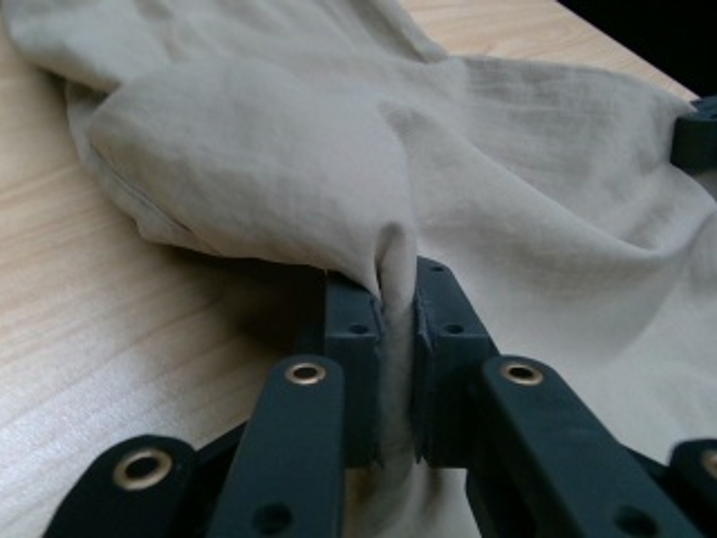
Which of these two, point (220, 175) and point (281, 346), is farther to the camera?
point (281, 346)

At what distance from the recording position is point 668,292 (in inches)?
7.70

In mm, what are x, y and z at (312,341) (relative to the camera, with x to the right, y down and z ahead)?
(-9, 14, 90)

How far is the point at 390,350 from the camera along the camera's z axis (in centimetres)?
9.3

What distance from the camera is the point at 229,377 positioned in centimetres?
15.8

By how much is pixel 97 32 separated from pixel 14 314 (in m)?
0.11

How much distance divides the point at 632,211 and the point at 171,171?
0.577 ft

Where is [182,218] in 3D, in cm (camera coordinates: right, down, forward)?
(-4.5, -1.3, 12.2)

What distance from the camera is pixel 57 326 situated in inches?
5.91

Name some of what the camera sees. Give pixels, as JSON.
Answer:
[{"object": "cloth", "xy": [536, 202]}]

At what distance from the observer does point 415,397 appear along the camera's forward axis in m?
0.09

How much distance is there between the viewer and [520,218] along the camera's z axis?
0.17 metres

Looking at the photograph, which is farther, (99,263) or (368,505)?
(99,263)

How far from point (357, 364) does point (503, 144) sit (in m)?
0.17

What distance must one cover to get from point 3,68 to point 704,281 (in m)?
0.32

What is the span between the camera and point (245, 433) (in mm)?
59

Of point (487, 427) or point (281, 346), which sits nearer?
point (487, 427)

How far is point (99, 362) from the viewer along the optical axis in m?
0.15
